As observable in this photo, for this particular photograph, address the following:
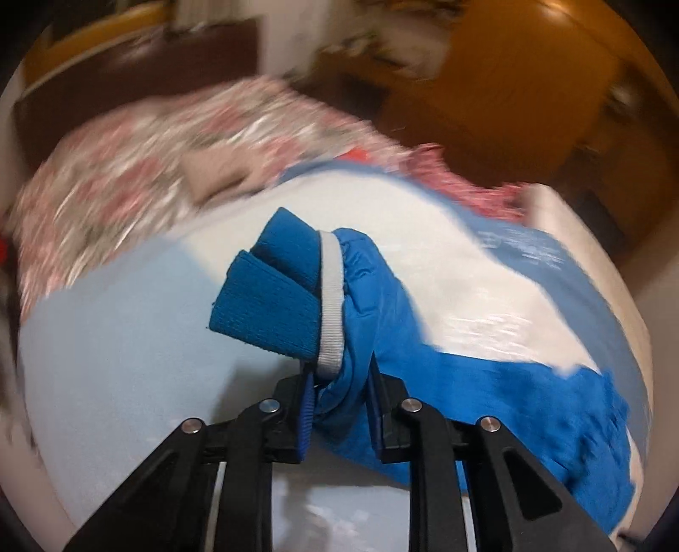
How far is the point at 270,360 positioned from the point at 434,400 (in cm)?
14.5

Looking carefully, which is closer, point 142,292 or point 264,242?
point 264,242

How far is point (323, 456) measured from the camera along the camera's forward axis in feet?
0.596

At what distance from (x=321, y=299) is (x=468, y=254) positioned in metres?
0.334

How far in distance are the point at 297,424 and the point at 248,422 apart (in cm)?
1.4

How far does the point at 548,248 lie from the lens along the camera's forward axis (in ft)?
1.467

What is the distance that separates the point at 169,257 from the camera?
24.3cm

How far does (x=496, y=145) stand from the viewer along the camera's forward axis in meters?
1.413

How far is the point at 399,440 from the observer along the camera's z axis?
0.066 metres

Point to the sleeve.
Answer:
[382, 340]

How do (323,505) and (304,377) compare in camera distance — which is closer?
(304,377)

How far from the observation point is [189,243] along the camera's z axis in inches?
10.25

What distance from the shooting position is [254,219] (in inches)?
11.99

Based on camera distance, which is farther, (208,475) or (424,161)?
(424,161)

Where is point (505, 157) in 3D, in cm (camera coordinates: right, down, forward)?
(118.5, -94.9, 142.0)

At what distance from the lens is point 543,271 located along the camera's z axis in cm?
38.5

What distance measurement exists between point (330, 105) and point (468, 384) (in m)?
2.427

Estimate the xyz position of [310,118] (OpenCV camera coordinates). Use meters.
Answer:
(-0.149, -0.919, 1.181)
